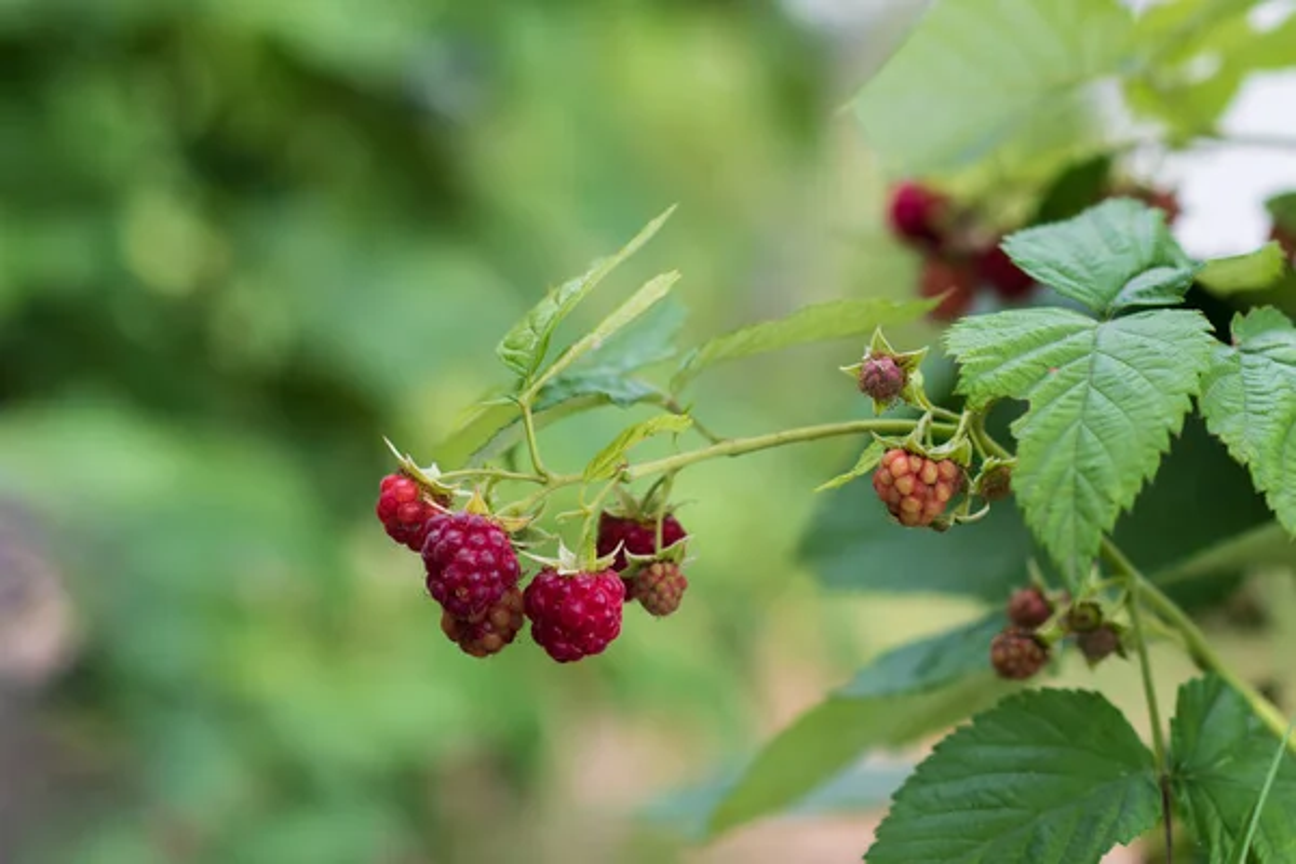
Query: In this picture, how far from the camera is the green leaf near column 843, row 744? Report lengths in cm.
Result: 52.9 cm
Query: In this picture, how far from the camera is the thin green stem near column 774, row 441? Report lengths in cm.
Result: 37.9 cm
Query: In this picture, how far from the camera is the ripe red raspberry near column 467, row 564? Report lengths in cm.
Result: 37.7 cm
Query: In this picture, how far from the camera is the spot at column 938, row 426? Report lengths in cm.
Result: 37.6 cm
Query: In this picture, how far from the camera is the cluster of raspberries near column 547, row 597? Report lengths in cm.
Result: 38.9 cm
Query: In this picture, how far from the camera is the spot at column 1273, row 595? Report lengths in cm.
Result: 58.9 cm
